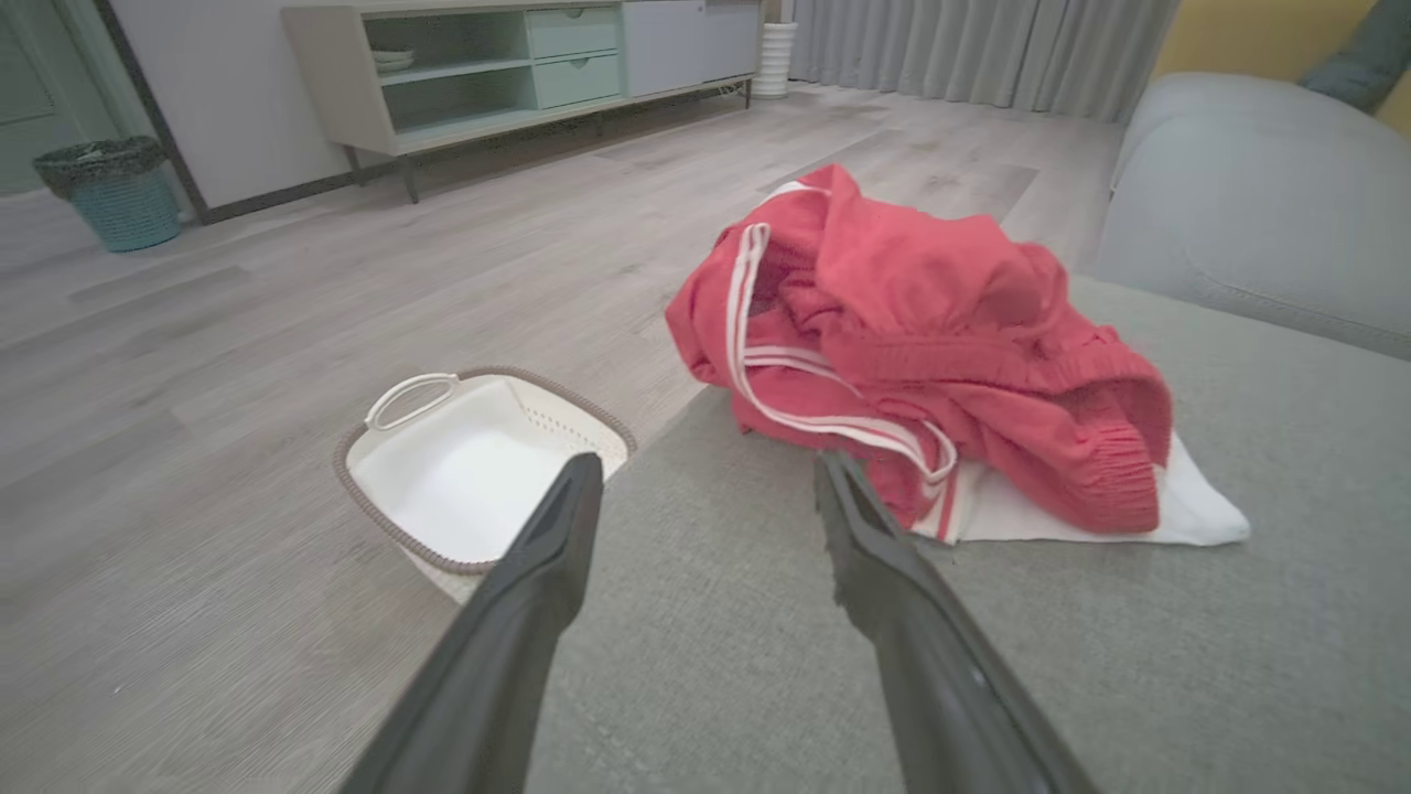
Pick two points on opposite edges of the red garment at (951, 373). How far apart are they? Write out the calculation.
True size ~ 20.6 cm
Edge pixels: (721, 236), (1155, 495)
Apparent size = sqrt((1155 - 721)**2 + (495 - 236)**2) = 505 px
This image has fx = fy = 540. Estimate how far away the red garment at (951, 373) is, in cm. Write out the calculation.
Distance from the camera = focal length * true size / apparent size = 540 * 20.6 / 505 = 22.0 cm
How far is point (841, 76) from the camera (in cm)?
342.4
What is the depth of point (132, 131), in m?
1.375
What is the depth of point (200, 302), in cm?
113.3
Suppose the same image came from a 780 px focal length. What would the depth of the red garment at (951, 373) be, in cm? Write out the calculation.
Distance from the camera = focal length * true size / apparent size = 780 * 20.6 / 505 = 31.8 cm
